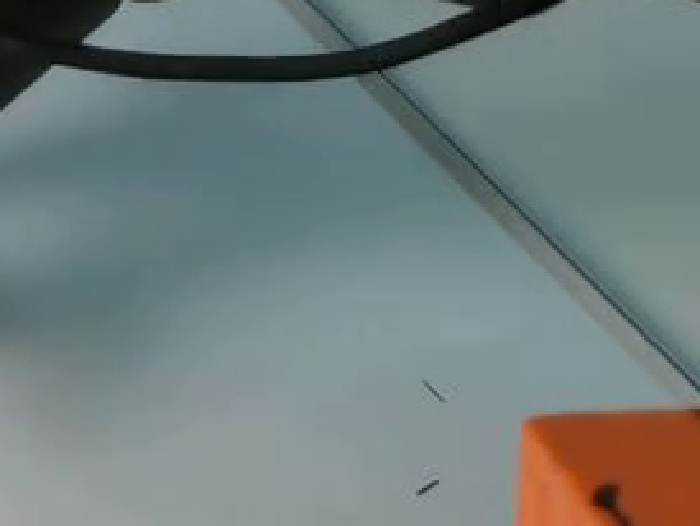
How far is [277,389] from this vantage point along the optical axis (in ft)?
1.826

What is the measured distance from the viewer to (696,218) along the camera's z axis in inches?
26.28

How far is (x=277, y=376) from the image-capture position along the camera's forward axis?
56.0cm

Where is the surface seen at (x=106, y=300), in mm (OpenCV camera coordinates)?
(-88, 13, 565)

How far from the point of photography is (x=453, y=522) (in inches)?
21.16

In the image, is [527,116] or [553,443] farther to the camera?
[527,116]

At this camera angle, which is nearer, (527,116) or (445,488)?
(445,488)

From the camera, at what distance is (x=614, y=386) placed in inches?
23.35

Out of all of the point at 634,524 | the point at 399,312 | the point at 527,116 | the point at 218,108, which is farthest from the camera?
the point at 527,116

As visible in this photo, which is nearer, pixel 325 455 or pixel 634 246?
pixel 325 455

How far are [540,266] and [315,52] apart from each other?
0.140 m

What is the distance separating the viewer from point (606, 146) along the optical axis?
2.246ft

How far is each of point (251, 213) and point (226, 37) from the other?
0.330ft

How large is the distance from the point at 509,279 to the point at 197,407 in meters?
0.143

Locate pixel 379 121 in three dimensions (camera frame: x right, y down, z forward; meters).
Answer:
(0.012, -0.059, 0.655)

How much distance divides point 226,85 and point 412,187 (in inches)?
3.50

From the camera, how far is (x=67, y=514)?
1.663 feet

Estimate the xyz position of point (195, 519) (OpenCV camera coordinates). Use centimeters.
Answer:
(-5.1, 8.5, 51.6)

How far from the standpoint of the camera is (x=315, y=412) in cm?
55.4

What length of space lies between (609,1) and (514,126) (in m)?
0.109

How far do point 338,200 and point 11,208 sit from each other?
5.04 inches

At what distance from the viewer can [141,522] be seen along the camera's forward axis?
0.511 metres

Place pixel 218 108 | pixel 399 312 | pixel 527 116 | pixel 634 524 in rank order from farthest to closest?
pixel 527 116 > pixel 218 108 > pixel 399 312 > pixel 634 524
